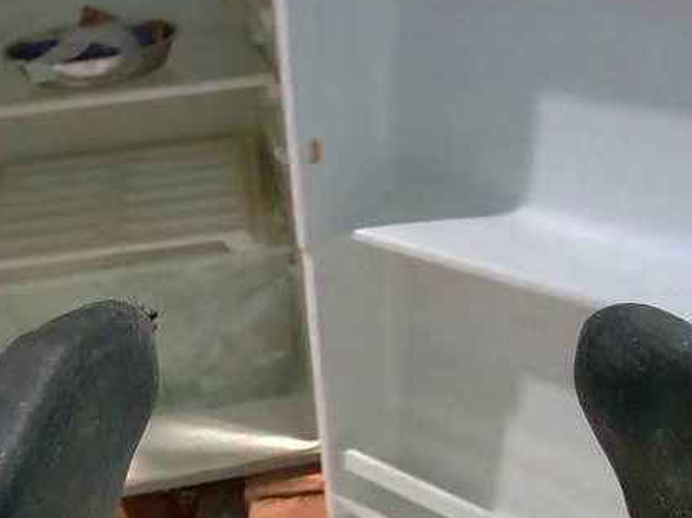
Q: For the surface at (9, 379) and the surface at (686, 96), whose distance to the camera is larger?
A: the surface at (686, 96)
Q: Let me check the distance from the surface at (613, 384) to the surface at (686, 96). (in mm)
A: 296 mm
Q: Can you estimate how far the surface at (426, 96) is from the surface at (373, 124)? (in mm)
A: 36 mm
